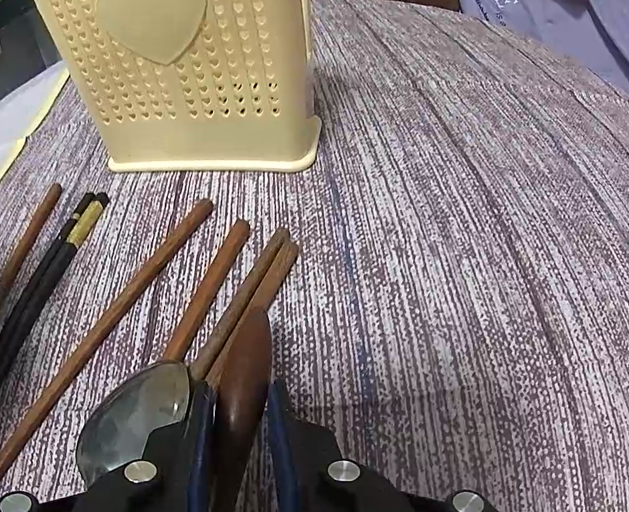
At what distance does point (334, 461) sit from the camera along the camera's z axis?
0.262 feet

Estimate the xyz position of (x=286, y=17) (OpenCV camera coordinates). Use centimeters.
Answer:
(-0.8, -10.7, 16.4)

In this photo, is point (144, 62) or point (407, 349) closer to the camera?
point (407, 349)

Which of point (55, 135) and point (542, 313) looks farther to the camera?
point (55, 135)

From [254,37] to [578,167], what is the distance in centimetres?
21.5

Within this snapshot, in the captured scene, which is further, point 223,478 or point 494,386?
point 494,386

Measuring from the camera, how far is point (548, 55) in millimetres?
373

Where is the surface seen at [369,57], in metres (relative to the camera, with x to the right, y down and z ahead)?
(0.055, -0.174, 0.334)

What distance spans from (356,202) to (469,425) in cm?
12.1

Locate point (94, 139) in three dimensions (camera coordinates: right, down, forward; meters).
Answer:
(-0.161, -0.091, 0.270)

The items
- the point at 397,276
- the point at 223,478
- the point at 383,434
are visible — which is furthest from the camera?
the point at 397,276

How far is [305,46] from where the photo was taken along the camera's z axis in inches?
7.32

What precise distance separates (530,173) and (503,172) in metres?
0.020

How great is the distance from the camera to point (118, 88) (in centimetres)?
19.5

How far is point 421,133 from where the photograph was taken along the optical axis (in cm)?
24.8

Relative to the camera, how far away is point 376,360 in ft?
0.488

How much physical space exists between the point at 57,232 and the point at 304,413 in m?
0.175

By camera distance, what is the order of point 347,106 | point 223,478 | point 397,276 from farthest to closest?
point 347,106 > point 397,276 > point 223,478

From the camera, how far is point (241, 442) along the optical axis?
4.19 inches

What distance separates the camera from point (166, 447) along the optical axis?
78 millimetres

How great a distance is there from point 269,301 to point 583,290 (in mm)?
148

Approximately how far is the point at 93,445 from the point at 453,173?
0.701 ft

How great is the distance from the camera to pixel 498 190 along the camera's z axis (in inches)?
8.29
